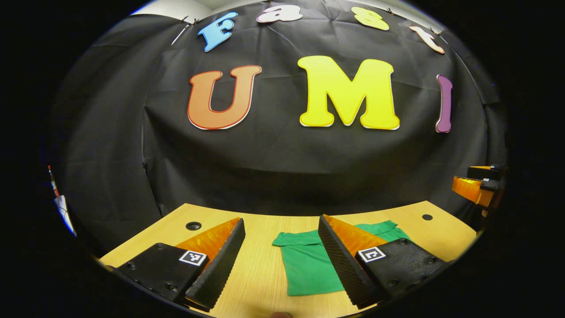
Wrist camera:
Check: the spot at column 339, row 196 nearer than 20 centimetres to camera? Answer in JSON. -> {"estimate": false}
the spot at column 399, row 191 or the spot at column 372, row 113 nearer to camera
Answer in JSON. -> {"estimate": "spot at column 372, row 113"}
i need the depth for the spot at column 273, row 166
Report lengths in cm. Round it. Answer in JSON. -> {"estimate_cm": 45}
